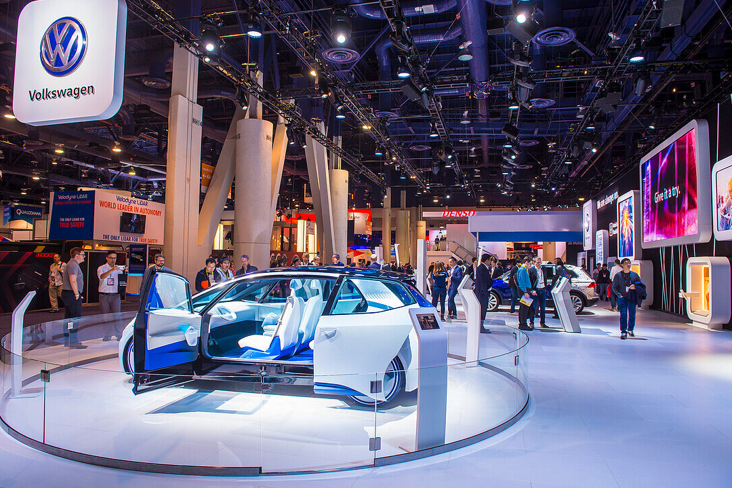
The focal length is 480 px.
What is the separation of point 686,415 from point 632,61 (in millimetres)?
7901

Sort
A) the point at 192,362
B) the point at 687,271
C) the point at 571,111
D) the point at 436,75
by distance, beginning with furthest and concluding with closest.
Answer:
1. the point at 571,111
2. the point at 436,75
3. the point at 687,271
4. the point at 192,362

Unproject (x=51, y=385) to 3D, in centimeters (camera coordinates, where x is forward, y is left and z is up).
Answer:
(343, 225, -101)

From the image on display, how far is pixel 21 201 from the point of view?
30.5 m

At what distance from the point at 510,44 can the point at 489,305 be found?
7100 millimetres

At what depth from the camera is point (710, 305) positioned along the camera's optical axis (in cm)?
1020

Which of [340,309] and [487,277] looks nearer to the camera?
[340,309]

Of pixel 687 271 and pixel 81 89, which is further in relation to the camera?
pixel 687 271

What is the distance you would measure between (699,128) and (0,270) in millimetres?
16542

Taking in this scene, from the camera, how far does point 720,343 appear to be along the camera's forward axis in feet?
27.9

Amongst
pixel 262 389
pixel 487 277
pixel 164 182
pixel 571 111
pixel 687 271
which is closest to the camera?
pixel 262 389

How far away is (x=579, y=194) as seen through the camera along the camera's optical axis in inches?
1179

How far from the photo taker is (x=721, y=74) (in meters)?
11.0

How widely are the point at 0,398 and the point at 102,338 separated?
245 centimetres

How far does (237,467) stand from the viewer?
3.04 meters

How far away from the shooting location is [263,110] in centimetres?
1957

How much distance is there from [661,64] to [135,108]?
1696 cm

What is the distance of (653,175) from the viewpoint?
45.2 ft

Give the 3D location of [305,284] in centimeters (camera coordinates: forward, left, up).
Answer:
(659, 83, -55)

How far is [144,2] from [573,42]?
35.1 feet

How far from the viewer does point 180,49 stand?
11.7 m

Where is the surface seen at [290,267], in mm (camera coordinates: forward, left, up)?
(5091, 803, -252)

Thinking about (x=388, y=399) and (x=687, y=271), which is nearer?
(x=388, y=399)
